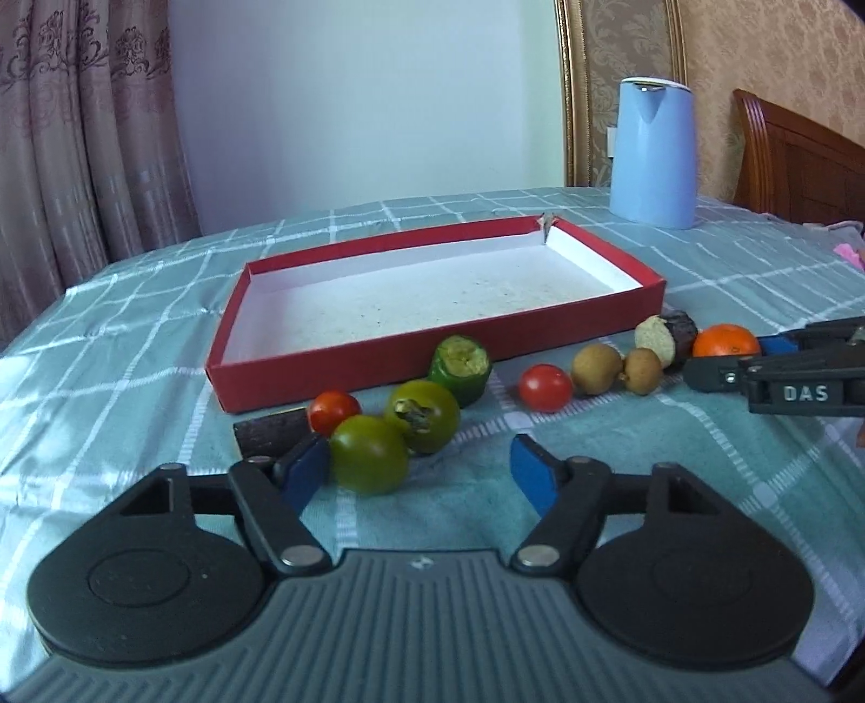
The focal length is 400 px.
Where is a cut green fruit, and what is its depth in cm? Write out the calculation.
Pixel: (460, 369)
Edge pixels: (437, 346), (484, 388)
Size in pixels = sqrt((484 - 437)^2 + (388 - 346)^2) = 63 px
Real size ≈ 3.3 cm
Distance from the camera = focal length * real size / size in pixels = 400 * 3.3 / 63 = 21.0 cm
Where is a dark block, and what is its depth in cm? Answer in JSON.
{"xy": [270, 435], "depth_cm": 15.7}
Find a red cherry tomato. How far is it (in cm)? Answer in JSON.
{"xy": [334, 410], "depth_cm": 18.7}
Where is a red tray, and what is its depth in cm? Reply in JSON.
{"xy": [432, 346], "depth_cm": 22.4}
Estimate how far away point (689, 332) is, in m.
0.209
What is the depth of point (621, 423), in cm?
18.9
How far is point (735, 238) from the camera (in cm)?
46.0
